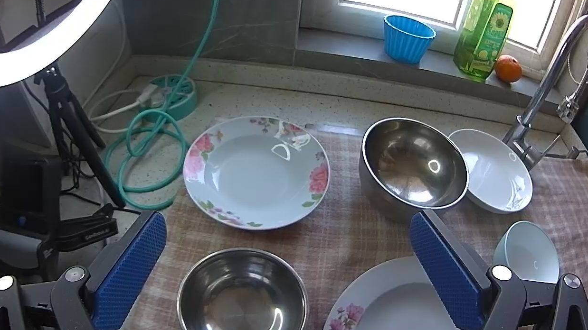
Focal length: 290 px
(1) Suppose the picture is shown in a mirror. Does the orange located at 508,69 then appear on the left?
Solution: yes
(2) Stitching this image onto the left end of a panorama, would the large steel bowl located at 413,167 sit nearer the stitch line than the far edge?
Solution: yes
